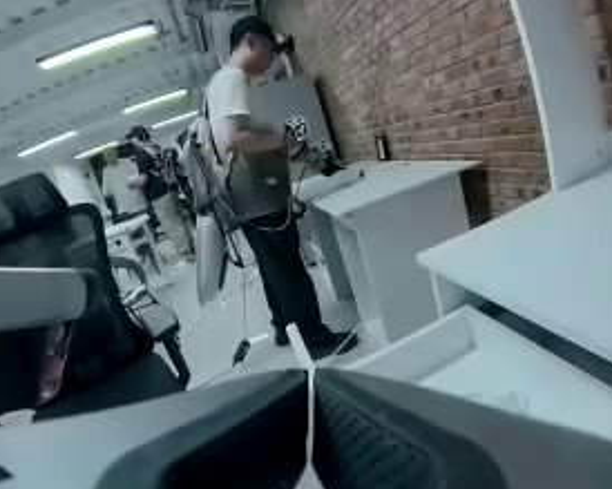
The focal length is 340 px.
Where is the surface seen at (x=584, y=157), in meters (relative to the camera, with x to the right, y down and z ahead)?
(0.619, -0.175, 0.607)

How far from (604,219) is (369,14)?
1517 mm

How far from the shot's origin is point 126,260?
2.109 metres

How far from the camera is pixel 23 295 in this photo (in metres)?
0.130

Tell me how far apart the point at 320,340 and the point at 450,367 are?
3.969ft

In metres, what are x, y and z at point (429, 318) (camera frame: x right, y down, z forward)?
(0.492, 0.301, 1.309)

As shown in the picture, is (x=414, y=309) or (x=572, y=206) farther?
(x=414, y=309)

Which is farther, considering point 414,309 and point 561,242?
point 414,309

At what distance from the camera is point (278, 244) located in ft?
5.097

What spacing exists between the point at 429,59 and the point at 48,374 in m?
1.490

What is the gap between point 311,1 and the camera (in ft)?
6.428

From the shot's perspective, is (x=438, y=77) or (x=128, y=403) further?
(x=438, y=77)

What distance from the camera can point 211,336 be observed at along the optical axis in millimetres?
2161

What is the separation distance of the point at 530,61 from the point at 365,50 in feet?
4.352

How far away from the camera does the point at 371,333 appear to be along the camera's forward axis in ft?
5.147

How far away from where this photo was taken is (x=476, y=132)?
1153 millimetres

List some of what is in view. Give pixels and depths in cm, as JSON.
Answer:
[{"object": "drawer", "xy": [528, 382], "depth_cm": 46.9}]

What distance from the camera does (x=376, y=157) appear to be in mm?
2059
